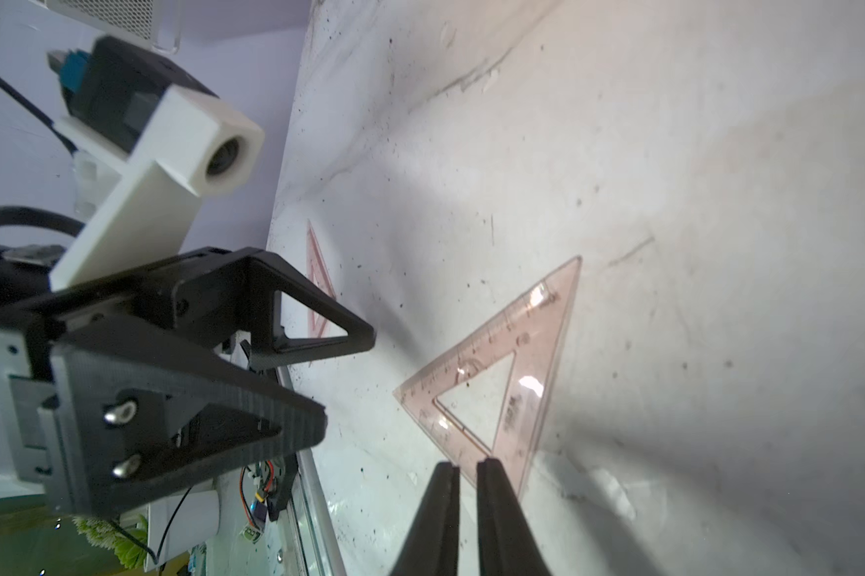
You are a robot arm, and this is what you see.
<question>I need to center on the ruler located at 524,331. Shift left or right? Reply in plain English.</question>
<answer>The ruler located at 524,331 is positioned to the gripper's right.</answer>
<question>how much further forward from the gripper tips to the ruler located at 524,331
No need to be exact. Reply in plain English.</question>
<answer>Projected onto the approach axis, the distance from the fingertips to the ruler located at 524,331 comes to 0.04 meters.</answer>
